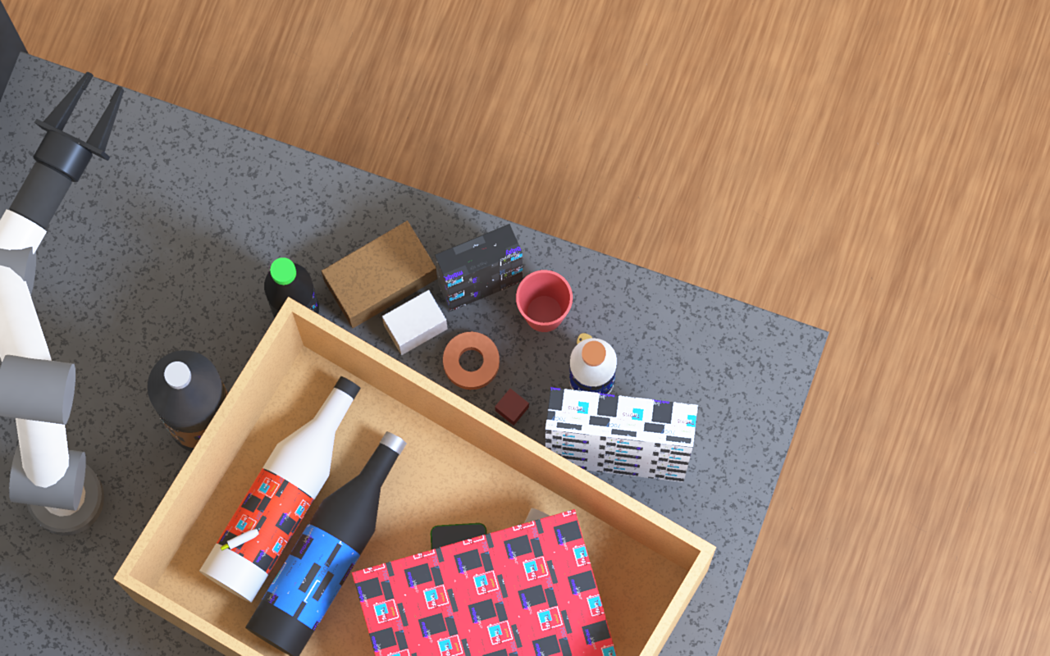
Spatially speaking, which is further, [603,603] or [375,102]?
[375,102]

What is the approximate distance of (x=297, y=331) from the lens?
4364 millimetres

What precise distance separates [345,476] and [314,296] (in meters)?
0.235

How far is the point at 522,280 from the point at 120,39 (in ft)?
3.597

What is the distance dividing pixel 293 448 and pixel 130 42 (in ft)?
3.771

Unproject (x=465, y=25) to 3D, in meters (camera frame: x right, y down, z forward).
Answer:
(-0.090, -0.458, 5.308)

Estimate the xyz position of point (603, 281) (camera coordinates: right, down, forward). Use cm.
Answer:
(10.0, -5.9, 448.2)

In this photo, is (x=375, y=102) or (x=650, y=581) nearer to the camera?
(x=650, y=581)

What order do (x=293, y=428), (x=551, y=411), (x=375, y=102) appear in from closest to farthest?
(x=551, y=411)
(x=293, y=428)
(x=375, y=102)

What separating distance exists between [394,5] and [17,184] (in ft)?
3.192

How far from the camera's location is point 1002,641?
16.798 feet

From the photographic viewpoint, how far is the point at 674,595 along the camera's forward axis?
4.399 meters

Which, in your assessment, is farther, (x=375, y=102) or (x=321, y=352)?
(x=375, y=102)

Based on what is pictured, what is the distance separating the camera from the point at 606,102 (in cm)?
528.3

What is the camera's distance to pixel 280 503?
14.268 feet

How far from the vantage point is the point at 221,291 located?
4.482 metres

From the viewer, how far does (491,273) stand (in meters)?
4.358

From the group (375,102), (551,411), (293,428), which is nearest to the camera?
(551,411)

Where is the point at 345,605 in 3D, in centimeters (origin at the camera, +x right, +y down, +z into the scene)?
(-22.5, 34.8, 439.8)

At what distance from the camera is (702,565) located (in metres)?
4.188

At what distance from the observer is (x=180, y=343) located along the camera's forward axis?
14.660 feet

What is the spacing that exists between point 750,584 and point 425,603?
3.181 feet

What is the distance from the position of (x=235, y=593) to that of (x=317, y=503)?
156mm
